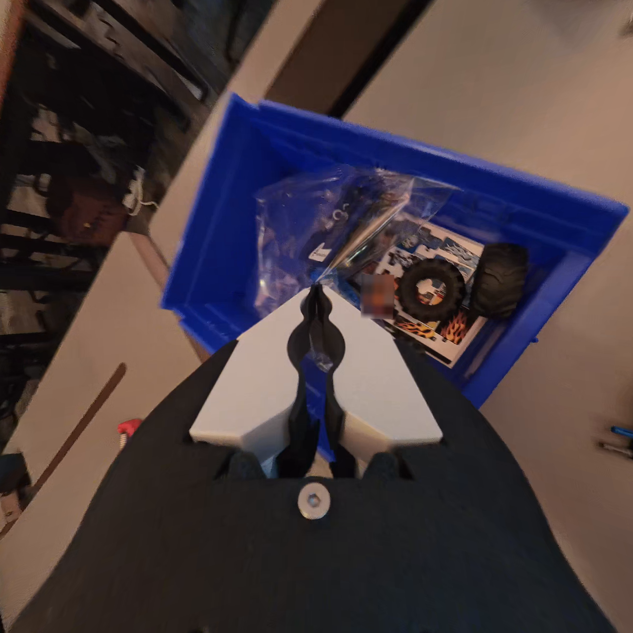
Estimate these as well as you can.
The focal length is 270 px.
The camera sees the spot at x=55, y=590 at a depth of 42 mm.
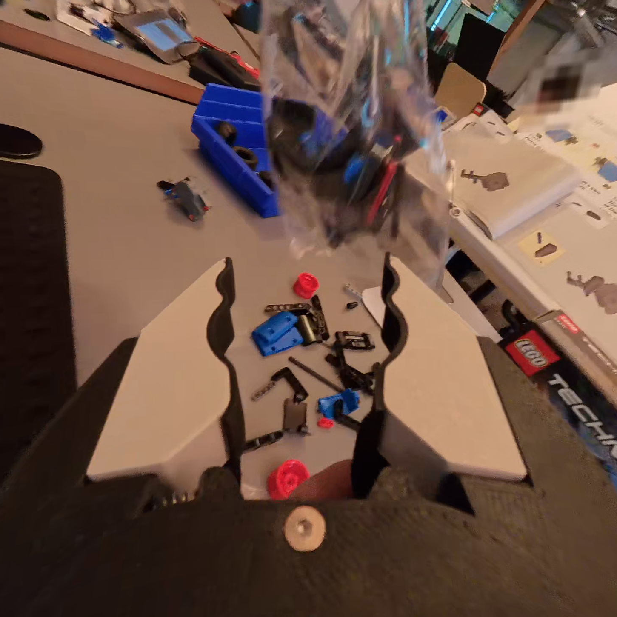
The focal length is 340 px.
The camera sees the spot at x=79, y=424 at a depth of 69 mm.
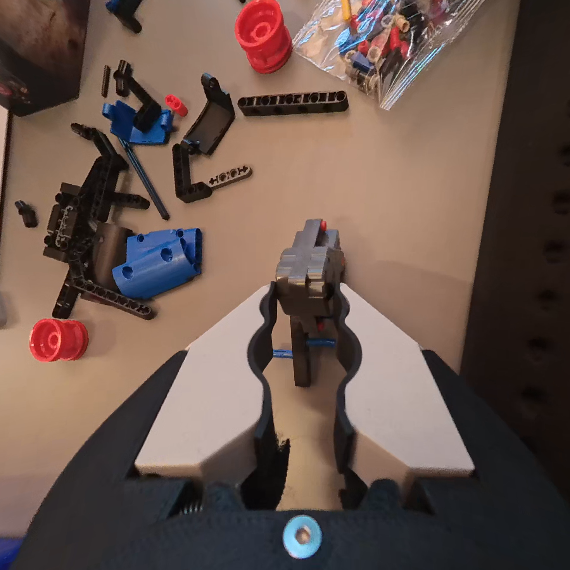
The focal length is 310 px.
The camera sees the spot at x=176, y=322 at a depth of 217 mm.
